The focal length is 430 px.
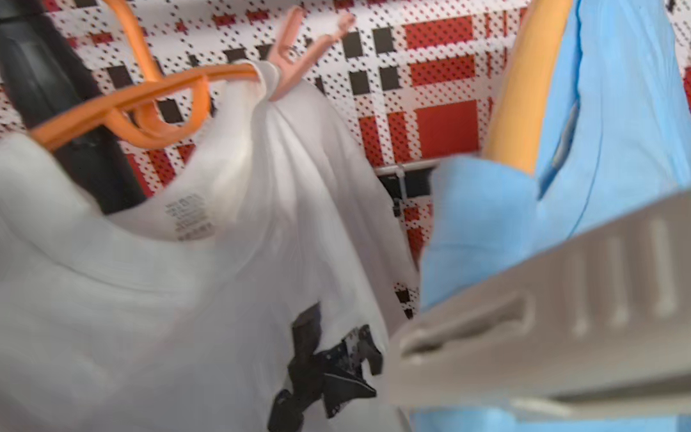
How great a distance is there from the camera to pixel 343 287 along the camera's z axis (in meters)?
0.35

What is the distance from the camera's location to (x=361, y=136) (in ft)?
1.60

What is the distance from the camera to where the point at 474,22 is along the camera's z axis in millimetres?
424

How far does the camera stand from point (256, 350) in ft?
0.86

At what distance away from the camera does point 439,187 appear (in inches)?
3.17

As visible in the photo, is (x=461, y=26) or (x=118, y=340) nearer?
(x=118, y=340)

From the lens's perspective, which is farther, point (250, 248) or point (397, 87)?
point (397, 87)

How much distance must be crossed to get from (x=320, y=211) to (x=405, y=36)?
207 mm

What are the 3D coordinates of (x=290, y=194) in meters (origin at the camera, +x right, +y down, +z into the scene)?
(-0.034, -0.012, 0.309)

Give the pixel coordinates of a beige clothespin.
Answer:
[591,324]

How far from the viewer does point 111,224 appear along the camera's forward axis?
0.19 meters

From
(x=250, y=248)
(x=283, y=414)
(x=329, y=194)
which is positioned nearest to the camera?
(x=250, y=248)

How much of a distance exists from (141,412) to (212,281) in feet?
0.20

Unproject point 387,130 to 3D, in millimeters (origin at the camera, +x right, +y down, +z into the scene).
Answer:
(50, -87, 482)

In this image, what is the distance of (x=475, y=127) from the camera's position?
0.47 metres

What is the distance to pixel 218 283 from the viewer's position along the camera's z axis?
0.24 m

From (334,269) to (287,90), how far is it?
0.412 feet

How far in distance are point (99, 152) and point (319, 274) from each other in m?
0.15
